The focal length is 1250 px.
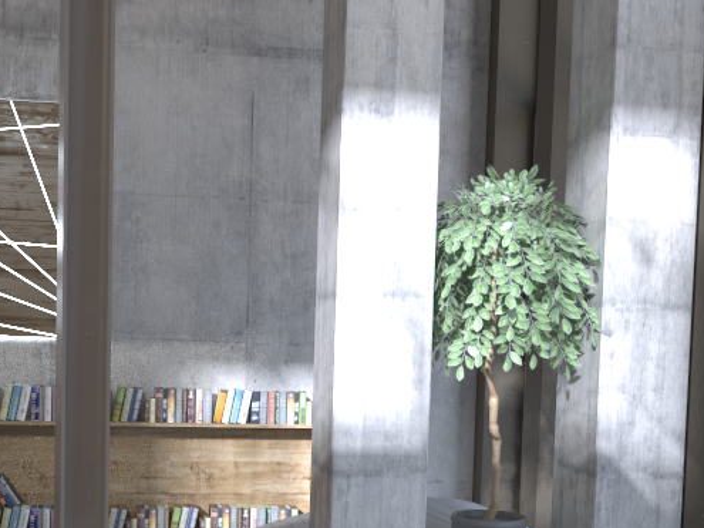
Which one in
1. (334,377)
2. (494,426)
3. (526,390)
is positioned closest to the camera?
(334,377)

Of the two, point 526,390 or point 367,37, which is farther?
point 526,390

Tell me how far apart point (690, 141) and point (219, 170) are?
3.80m

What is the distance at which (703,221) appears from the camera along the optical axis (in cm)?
539

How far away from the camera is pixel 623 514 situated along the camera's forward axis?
17.3ft

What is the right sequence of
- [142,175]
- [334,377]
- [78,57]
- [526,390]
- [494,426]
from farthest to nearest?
[142,175] → [526,390] → [494,426] → [334,377] → [78,57]

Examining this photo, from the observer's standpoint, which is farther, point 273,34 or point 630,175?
point 273,34

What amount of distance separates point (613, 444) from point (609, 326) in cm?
50

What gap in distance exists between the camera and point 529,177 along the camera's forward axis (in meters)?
5.43

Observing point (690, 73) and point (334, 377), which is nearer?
point (334, 377)

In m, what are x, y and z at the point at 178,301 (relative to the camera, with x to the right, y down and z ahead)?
(-1.16, 0.25, 8.31)

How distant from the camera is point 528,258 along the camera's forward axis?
529 cm

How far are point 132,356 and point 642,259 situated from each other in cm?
401

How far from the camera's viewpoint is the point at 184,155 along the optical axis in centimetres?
836

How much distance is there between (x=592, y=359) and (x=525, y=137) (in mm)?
3519

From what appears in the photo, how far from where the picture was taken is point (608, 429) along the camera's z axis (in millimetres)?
5284

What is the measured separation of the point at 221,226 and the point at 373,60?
3443 millimetres

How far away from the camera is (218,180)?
8396 mm

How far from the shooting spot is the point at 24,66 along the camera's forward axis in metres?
8.17

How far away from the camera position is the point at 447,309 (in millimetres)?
5227

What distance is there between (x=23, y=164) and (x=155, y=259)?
3.39ft

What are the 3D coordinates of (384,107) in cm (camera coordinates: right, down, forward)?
(13, -62, 513)

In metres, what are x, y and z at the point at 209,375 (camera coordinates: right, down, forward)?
(-0.96, 0.75, 8.34)
